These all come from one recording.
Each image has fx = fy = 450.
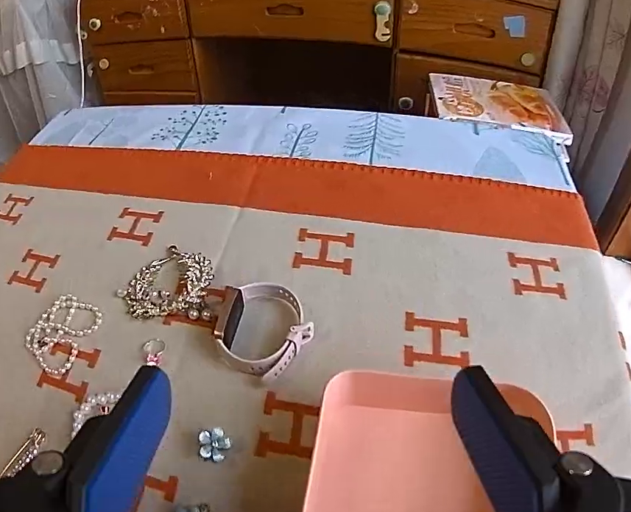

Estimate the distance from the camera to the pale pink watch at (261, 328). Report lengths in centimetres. ~31.0 cm
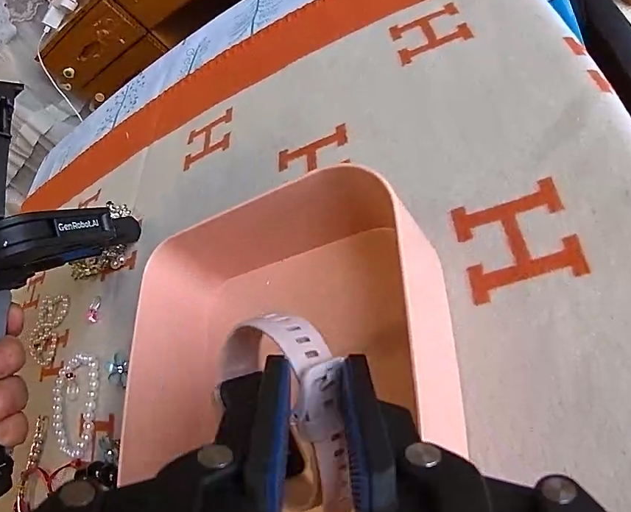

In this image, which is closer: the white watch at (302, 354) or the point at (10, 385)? the white watch at (302, 354)
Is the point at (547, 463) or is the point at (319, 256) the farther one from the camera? the point at (319, 256)
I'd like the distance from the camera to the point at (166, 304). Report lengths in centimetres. ~20.9 cm
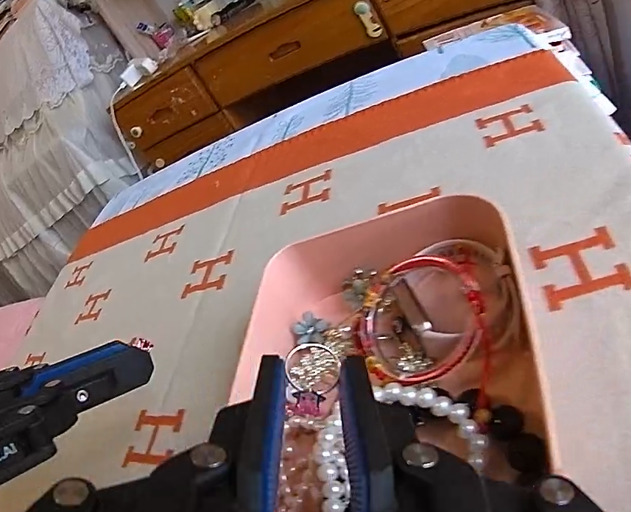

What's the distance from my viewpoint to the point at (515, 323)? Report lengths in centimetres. ~17.4 cm
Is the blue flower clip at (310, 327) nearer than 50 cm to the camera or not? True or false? true
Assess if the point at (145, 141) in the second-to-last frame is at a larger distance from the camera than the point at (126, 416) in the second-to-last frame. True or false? true
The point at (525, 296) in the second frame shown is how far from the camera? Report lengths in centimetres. ~15.0 cm
